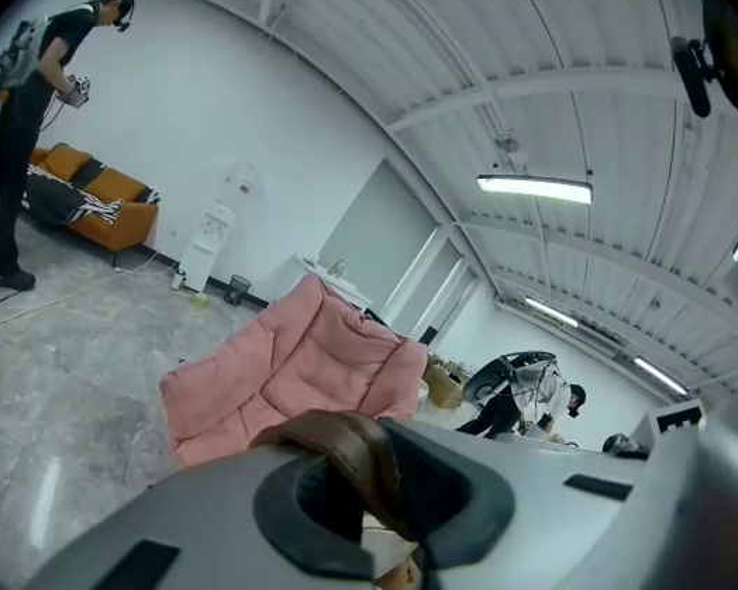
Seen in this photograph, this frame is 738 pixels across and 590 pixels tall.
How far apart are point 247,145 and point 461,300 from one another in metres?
4.663

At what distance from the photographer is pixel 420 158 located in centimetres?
264.6

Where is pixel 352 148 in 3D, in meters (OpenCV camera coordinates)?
(-0.199, -1.810, 2.380)

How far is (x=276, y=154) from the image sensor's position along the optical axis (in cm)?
199.5

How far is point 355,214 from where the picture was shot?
2.763m

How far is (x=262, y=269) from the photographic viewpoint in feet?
7.673

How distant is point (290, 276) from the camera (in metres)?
2.544

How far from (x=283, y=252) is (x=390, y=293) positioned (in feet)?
6.122

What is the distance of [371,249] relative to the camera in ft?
10.103

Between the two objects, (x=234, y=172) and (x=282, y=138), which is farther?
(x=282, y=138)

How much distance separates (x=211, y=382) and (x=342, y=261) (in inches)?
94.83

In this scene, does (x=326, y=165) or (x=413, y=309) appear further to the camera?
(x=413, y=309)

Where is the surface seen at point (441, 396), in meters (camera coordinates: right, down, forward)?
(1.081, 1.490, 2.832)

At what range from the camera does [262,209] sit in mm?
2128

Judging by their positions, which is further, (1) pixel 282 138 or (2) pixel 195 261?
(1) pixel 282 138

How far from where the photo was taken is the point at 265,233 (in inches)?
87.84

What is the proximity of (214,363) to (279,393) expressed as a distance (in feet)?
0.992

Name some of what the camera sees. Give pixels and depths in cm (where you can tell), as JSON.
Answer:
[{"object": "pink armchair", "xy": [295, 376], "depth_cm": 72.8}, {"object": "brown strap", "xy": [354, 456]}]
